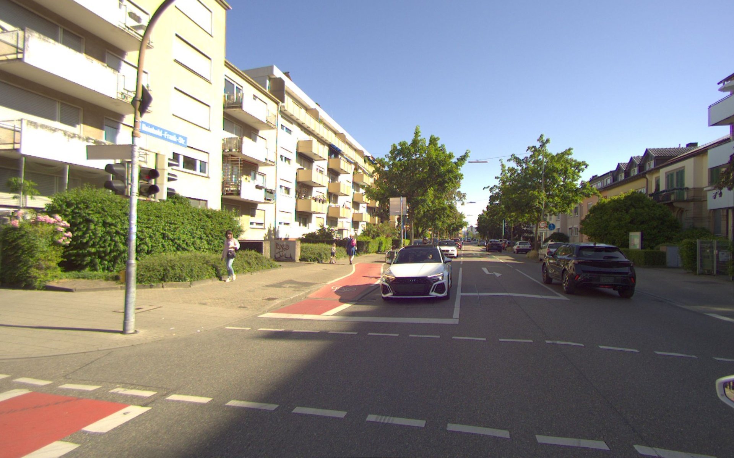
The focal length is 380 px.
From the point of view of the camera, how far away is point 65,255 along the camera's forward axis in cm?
1189

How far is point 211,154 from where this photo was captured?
23088mm

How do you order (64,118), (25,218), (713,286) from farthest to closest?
(64,118) > (713,286) > (25,218)

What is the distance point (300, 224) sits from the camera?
37.4 metres

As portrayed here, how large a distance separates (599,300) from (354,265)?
11.2 metres

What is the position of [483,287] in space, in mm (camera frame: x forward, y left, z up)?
(11660, -3529, -1670)

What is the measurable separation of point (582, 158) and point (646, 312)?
92.1 ft

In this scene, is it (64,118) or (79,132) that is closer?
(79,132)

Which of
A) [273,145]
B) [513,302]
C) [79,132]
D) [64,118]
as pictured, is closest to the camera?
[513,302]

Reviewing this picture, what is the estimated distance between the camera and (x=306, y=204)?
3546 centimetres

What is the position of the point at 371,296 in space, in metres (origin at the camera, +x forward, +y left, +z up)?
(10.78, -0.05, -1.78)

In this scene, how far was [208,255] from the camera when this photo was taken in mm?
13400

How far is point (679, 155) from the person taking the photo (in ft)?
98.6

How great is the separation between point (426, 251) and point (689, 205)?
28438 mm

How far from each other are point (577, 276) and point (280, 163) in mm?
27094

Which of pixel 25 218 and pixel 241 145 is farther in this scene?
pixel 241 145

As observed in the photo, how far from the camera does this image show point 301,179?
37.0 meters

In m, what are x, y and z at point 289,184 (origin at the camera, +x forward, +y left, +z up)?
(34.93, 7.42, 4.23)

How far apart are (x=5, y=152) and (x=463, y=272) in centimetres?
1723

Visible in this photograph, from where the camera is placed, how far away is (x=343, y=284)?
12.7m

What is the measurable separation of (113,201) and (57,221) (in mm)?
1679

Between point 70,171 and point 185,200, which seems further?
point 185,200

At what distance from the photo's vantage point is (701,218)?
92.4 ft
